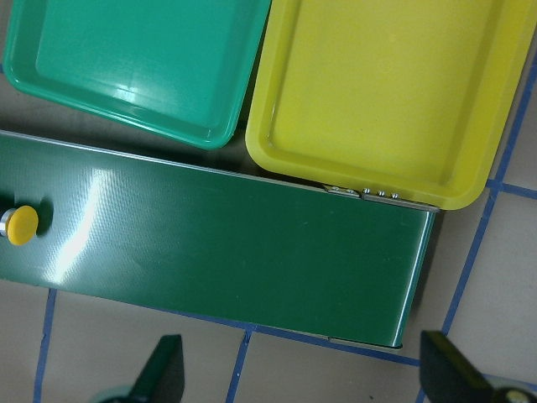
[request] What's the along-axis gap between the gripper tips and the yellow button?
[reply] 8.3 in.
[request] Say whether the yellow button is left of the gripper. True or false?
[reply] True.
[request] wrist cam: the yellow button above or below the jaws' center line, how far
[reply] 0.6 in up.
